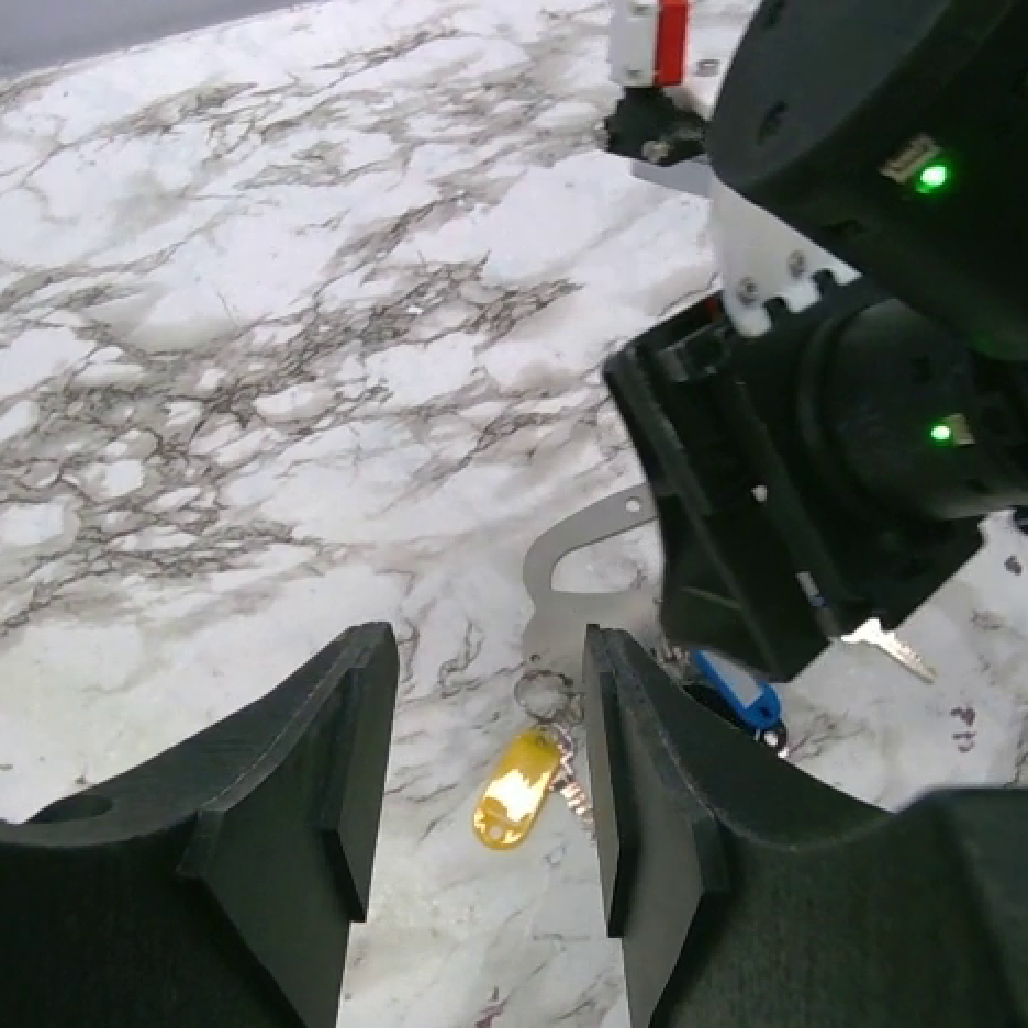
Find the true width of the yellow tag.
22 mm.
Tell me the distance from the viewpoint to the yellow tag.
[A] 122 mm [B] 341 mm [C] 204 mm [D] 73 mm
B
Before I go further, how long is the yellow tag?
[A] 106 mm [B] 50 mm
B
